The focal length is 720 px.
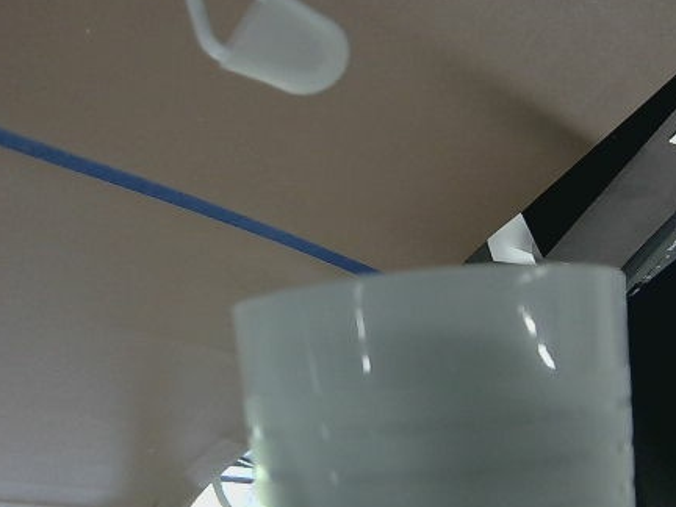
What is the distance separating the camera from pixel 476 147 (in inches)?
15.71

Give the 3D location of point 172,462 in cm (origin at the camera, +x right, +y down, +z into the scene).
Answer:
(-13.5, 17.2, 61.4)

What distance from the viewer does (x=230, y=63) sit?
15.0 cm

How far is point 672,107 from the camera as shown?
1.501 feet

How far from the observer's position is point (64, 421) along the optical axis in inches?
21.13

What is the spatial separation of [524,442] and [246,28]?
95 millimetres

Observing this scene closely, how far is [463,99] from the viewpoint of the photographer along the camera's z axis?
0.371m

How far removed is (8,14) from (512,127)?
24.9cm

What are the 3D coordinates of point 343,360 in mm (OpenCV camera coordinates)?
(1, 16, 107)

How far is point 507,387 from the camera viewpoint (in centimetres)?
10.3

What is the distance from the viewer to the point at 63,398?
51.2cm

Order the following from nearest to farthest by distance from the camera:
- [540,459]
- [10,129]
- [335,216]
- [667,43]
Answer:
[540,459], [10,129], [667,43], [335,216]

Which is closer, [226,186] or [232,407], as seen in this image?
[226,186]

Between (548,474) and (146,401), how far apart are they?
46.9 centimetres

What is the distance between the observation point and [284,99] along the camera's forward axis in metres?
0.351

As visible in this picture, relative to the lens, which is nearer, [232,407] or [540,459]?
[540,459]

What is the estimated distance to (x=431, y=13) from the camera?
0.328 metres

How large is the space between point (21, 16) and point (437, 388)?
267mm

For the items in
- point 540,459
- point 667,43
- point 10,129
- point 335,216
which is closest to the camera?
point 540,459

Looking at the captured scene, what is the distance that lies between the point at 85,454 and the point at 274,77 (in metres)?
0.499

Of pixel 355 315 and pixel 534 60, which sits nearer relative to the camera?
pixel 355 315

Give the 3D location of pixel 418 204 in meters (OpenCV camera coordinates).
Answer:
(0.048, -0.029, 0.426)
